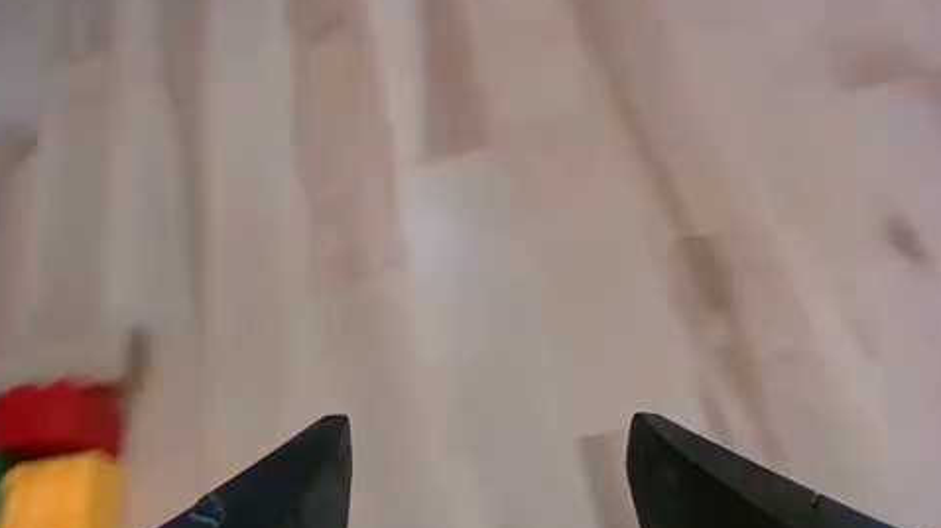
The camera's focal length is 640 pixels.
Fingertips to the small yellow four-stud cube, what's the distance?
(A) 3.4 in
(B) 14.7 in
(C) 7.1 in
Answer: C
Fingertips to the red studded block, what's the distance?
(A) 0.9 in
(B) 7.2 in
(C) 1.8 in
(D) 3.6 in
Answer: B
